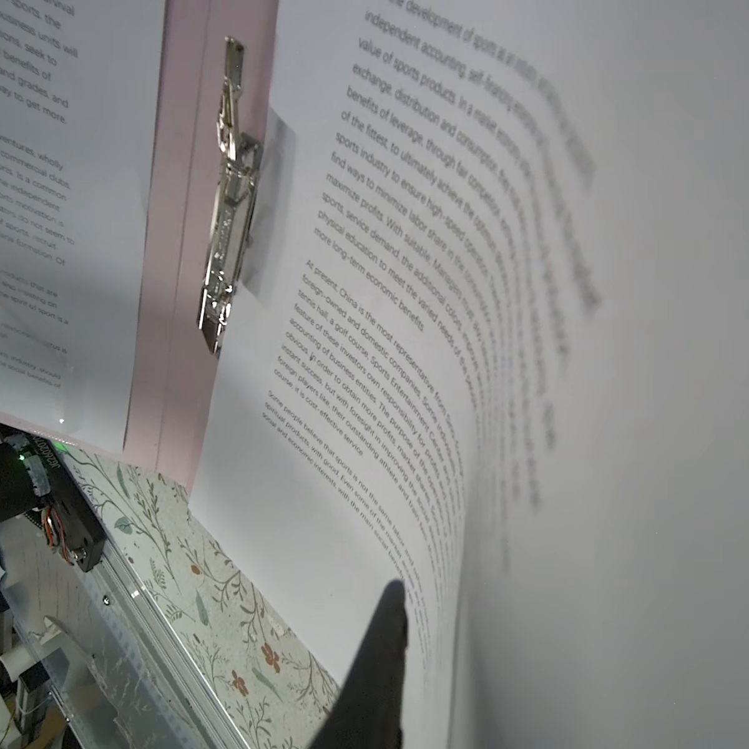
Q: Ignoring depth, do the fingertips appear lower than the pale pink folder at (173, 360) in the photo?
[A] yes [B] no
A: [A]
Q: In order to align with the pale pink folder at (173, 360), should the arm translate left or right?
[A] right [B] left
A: [B]
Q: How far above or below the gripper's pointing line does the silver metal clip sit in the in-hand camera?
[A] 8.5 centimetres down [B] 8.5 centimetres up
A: [B]
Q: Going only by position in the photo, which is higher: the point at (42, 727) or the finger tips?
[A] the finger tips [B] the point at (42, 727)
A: [A]
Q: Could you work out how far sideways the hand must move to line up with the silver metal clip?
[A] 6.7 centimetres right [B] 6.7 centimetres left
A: [B]
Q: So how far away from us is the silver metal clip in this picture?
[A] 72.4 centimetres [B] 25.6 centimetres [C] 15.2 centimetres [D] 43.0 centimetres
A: [C]
